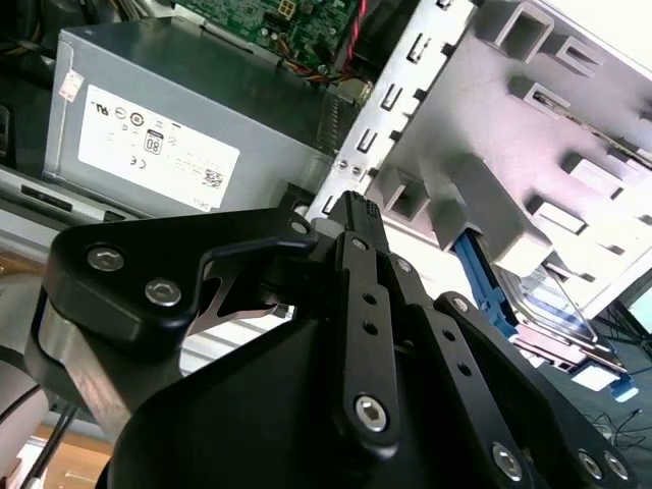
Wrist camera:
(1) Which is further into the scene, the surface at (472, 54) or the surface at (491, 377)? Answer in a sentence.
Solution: The surface at (472, 54) is the more distant one.
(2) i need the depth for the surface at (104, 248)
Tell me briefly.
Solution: Somewhere near 0.078 m.
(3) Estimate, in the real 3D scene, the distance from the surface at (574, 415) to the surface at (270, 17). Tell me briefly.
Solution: Just about 0.301 m.
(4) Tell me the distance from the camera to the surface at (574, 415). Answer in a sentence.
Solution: It's 0.089 m away.
